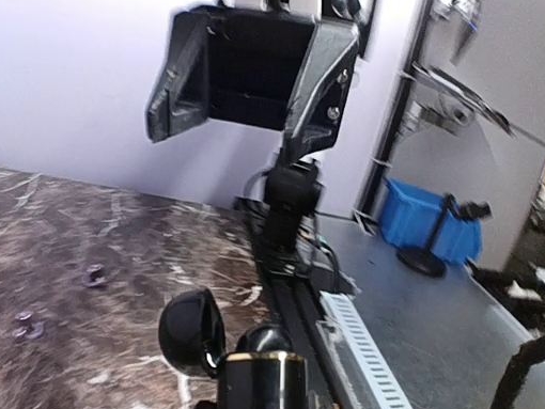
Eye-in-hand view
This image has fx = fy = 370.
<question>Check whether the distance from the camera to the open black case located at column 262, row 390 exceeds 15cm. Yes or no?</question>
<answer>no</answer>
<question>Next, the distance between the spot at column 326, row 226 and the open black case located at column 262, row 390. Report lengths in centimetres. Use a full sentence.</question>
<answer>The direct distance between the spot at column 326, row 226 and the open black case located at column 262, row 390 works out to 68.6cm.</answer>
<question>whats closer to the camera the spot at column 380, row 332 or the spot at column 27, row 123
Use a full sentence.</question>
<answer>Between the spot at column 380, row 332 and the spot at column 27, row 123, the one that comes first in depth is the spot at column 380, row 332.</answer>
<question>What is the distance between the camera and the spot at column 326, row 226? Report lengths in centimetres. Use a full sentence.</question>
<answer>The spot at column 326, row 226 is at a depth of 74.8cm.</answer>
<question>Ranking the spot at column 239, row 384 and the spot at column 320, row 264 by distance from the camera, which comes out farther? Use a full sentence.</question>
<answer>Comparing the spot at column 320, row 264 and the spot at column 239, row 384, the more distant object is the spot at column 320, row 264.</answer>
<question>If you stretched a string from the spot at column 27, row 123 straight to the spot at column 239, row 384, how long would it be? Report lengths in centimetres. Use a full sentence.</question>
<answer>The actual distance between the spot at column 27, row 123 and the spot at column 239, row 384 is close to 78.8cm.</answer>
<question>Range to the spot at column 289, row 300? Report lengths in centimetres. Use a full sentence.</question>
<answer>The picture puts the spot at column 289, row 300 at a depth of 45.9cm.</answer>
